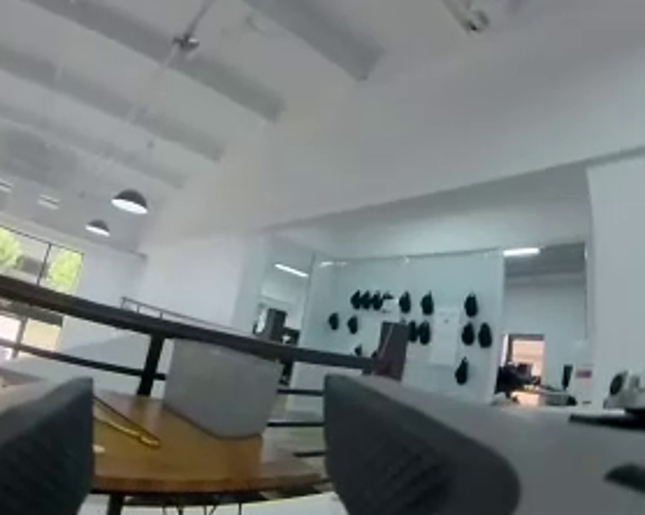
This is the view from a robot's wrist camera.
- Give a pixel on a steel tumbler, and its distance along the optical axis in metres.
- I can't tell, because I don't see any steel tumbler.
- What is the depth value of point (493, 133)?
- About 2.28 m from the camera.
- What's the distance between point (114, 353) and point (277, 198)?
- Estimated: 2.35 m.
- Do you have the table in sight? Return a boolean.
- True
